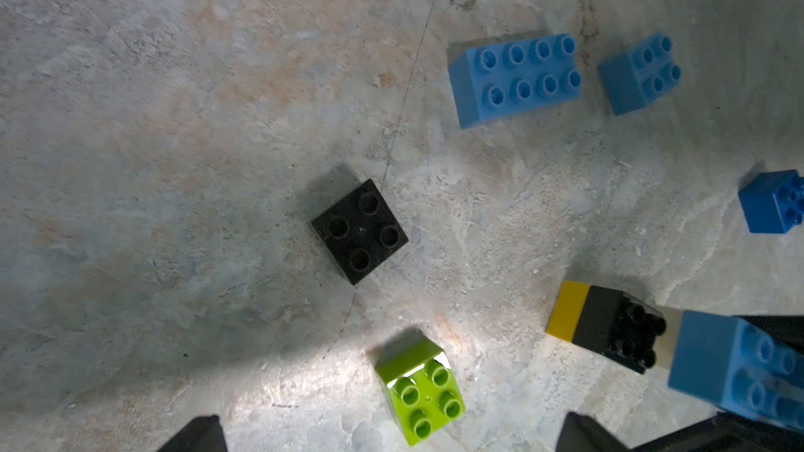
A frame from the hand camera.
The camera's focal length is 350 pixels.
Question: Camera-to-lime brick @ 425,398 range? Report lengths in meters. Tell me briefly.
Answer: Approximately 0.163 m.

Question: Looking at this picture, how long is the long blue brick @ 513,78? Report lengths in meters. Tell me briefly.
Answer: Around 0.067 m long.

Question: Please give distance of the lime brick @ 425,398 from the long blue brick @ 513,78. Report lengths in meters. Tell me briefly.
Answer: About 0.150 m, straight-line.

